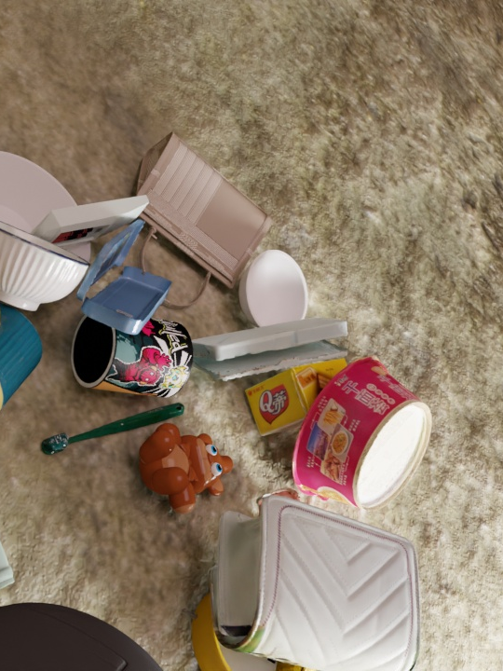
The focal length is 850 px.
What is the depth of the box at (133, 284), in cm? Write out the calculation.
Endpoints: (143, 221), (82, 312)
Actual size: about 11.4 cm
Size in the image = sqrt((143 - 82)^2 + (312 - 221)^2) = 110 px
Distance from the camera = focal length * actual size / size in the image = 850 * 11.4 / 110 = 88.1 cm
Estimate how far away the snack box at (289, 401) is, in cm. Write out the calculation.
Endpoints: (248, 405), (346, 364)
Actual size: about 12.7 cm
Size in the image = sqrt((346 - 248)^2 + (405 - 364)^2) = 106 px
Distance from the camera = focal length * actual size / size in the image = 850 * 12.7 / 106 = 101.8 cm
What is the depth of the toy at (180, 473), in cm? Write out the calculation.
Endpoints: (152, 432), (221, 494)
Actual size: about 9.5 cm
Size in the image = sqrt((221 - 152)^2 + (494 - 432)^2) = 93 px
Distance from the camera = focal length * actual size / size in the image = 850 * 9.5 / 93 = 86.8 cm
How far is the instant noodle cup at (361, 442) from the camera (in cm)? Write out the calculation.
Endpoints: (395, 378), (300, 492)
Actual size: about 16.9 cm
Size in the image = sqrt((395 - 300)^2 + (492 - 378)^2) = 148 px
Distance from the camera = focal length * actual size / size in the image = 850 * 16.9 / 148 = 97.1 cm
